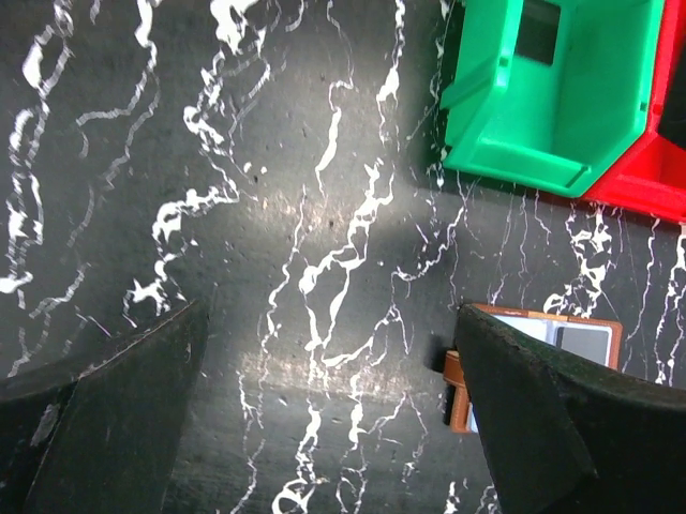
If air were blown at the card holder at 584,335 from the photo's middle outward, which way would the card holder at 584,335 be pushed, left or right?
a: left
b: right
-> b
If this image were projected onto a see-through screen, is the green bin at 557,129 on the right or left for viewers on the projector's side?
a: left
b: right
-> b
